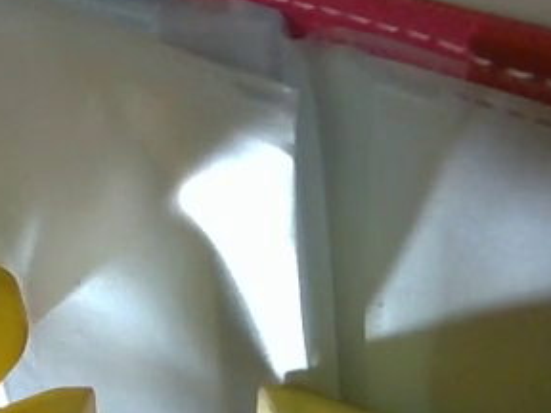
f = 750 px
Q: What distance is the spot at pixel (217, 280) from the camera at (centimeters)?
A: 8.8 centimeters
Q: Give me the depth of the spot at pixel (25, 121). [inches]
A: 3.8 inches
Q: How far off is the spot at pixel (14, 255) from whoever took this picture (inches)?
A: 4.3 inches
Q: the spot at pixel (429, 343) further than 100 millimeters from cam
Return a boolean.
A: false
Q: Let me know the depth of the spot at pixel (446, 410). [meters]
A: 0.078 meters
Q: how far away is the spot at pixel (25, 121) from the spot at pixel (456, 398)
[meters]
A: 0.062 meters
